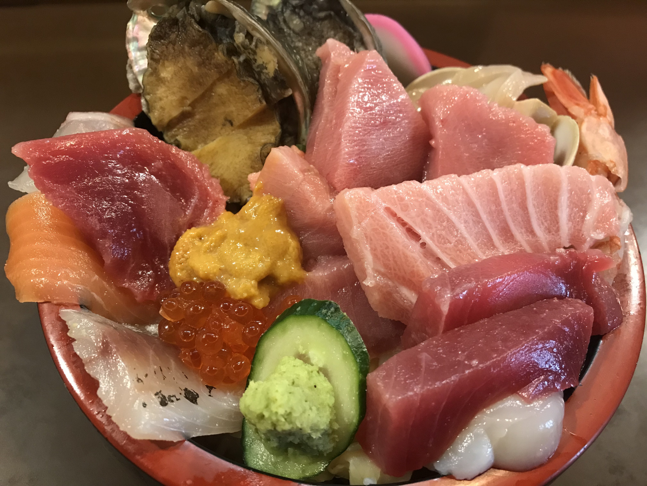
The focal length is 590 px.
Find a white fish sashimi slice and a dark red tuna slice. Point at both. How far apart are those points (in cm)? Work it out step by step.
White fish sashimi slice: at (148, 382), depth ≈ 14.6 cm
Dark red tuna slice: at (468, 378), depth ≈ 13.3 cm
Offset in the image plane ≈ 7.7 cm
Depth offset = 14.6 - 13.3 = 1.3 cm
Straight-line distance = √(offset in the image plane² + depth offset²) = √(7.7² + 1.3²) = 7.8 cm
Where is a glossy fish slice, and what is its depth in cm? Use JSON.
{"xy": [470, 223], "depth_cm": 16.5}
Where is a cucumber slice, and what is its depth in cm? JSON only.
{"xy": [332, 361], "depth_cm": 14.0}
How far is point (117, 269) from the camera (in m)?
0.17
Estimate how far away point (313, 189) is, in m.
0.18
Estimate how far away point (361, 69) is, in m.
0.20
